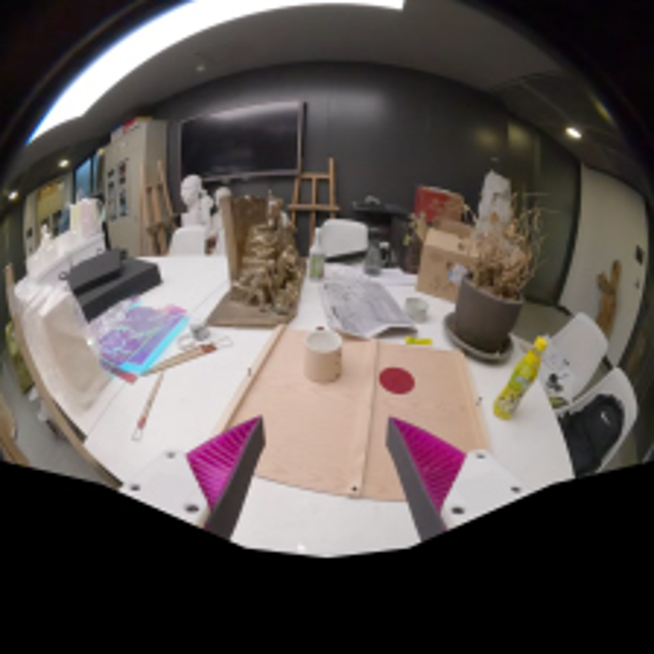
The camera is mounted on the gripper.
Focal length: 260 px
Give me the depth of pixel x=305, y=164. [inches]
roughly 90.2 inches
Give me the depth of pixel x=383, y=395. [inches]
roughly 22.3 inches
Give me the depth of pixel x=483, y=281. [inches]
roughly 26.8 inches
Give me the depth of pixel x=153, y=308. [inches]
roughly 31.0 inches
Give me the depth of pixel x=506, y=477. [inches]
roughly 2.8 inches
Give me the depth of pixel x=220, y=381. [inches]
roughly 22.9 inches
